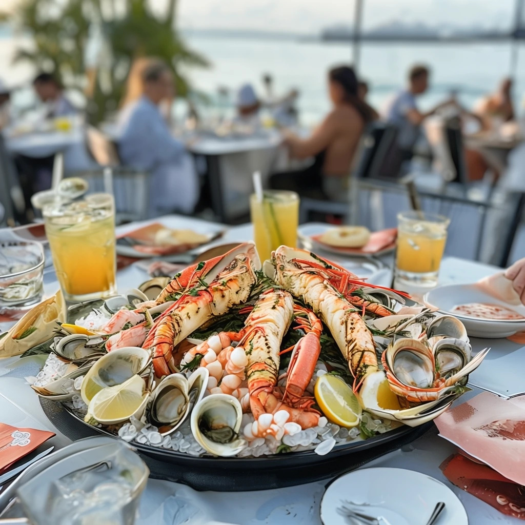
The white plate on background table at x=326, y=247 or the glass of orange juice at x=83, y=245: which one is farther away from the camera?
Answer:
white plate on background table
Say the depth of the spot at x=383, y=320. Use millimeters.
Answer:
891
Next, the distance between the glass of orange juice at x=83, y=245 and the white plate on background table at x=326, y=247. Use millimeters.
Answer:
428
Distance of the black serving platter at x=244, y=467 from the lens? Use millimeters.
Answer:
726
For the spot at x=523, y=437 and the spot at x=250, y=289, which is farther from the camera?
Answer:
spot at x=250, y=289
